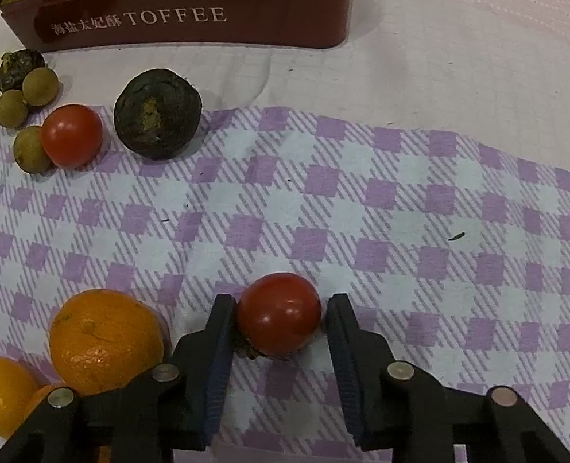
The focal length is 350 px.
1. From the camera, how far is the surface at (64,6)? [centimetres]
14.1 cm
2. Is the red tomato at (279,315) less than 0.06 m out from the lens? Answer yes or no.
no
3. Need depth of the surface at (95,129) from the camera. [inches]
5.3 in
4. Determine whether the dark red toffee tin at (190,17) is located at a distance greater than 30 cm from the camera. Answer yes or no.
no
